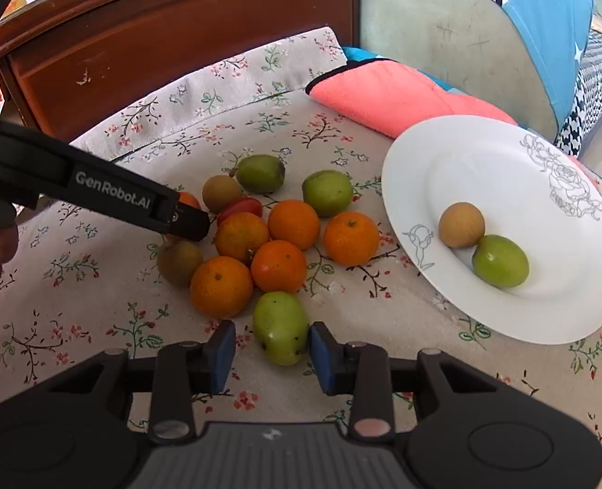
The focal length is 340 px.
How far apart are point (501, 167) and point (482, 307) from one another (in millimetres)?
139

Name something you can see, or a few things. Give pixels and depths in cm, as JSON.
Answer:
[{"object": "rolled pink cloth", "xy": [394, 99], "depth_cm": 28.5}, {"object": "green fruit", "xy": [279, 328], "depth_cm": 15.0}, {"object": "dark wooden board", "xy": [166, 32], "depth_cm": 28.3}, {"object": "red tomato", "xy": [239, 207], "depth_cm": 21.0}, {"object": "white plate", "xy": [550, 307], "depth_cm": 16.5}]

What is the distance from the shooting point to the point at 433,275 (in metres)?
0.18

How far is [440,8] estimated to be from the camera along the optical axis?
326mm

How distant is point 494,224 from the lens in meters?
0.21

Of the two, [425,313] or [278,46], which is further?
[278,46]

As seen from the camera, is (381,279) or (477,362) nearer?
(477,362)

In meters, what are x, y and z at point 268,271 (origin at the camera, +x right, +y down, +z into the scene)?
(-0.017, 0.014, 0.177)

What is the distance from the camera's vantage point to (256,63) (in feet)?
1.12

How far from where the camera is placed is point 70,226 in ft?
0.78

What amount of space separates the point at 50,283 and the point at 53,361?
66 millimetres

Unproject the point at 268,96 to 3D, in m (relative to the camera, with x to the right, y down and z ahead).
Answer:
(-0.033, -0.162, 0.347)

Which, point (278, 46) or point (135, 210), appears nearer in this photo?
point (135, 210)

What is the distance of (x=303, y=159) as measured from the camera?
0.27m

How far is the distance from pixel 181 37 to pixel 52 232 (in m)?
0.23

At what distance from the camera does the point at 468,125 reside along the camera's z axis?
0.26 metres

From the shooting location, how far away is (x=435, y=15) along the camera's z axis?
33.8 cm

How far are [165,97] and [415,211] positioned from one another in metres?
0.26
